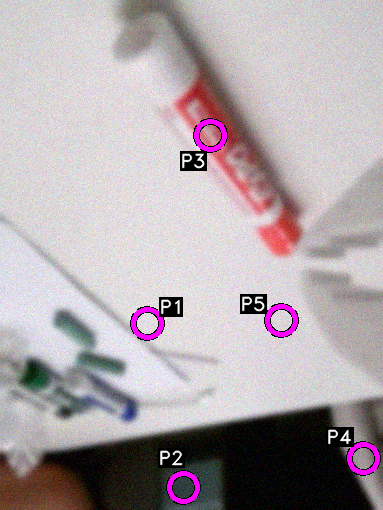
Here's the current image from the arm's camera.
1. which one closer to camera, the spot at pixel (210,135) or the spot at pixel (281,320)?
The closer one is the spot at pixel (210,135).
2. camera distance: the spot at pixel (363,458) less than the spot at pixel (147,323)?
No
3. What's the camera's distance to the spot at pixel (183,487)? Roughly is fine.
I'd estimate 246 cm.
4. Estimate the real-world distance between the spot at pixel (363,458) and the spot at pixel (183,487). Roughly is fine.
About 145 cm.
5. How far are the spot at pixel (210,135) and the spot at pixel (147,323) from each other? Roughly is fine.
That's roughly 18 cm.
